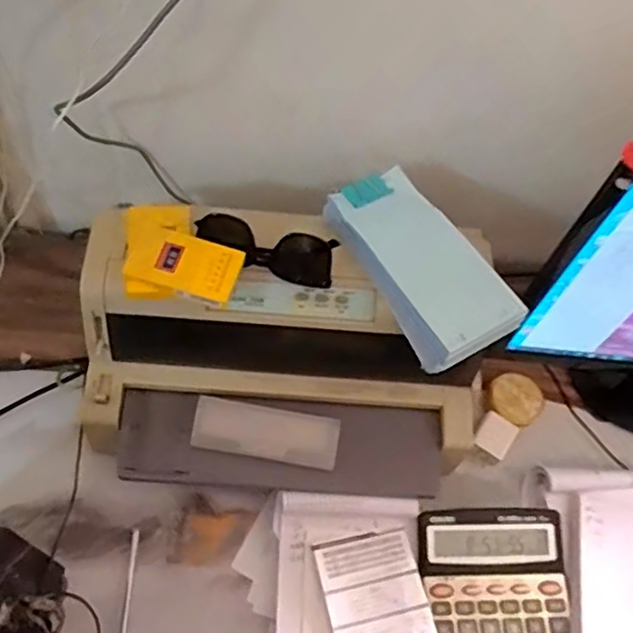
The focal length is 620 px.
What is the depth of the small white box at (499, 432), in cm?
74.0
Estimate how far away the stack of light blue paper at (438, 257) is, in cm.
61.5
